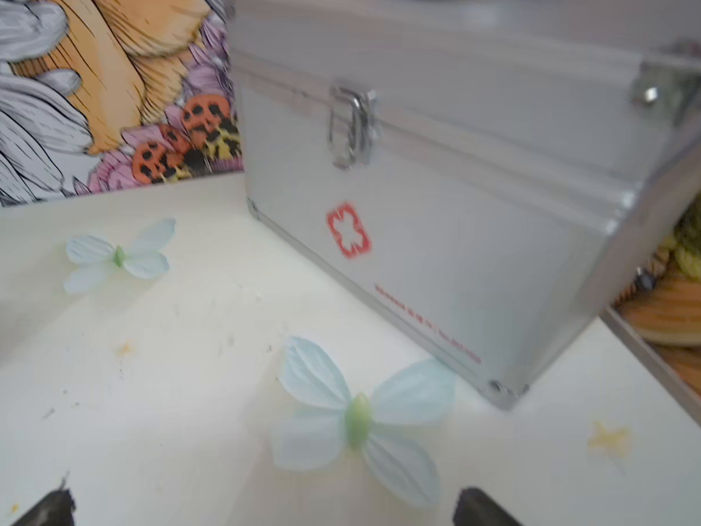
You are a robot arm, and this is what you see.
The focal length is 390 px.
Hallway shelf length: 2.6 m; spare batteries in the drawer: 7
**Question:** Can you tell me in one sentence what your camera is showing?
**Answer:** My camera shows a latched silver case on a white, slightly marked surface, with two light blue winged decorations near it and colorful drawings behind.

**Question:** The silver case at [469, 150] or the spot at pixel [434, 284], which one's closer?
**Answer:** silver case at [469, 150]

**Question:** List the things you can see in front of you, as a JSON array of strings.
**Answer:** ["silver metal case", "two pale blue butterfly-shaped decorations with green centers", "white surface", "colorful illustrated pictures", "dark gripper tips"]

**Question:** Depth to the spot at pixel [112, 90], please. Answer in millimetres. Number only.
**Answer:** 365

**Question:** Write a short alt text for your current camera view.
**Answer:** A silver metal case with a red emblem beside two pale blue butterfly-shaped decorations on a white surface.

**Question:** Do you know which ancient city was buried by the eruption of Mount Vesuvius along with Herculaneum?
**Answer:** Pompeii

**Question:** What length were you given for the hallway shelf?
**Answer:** 2.6 m

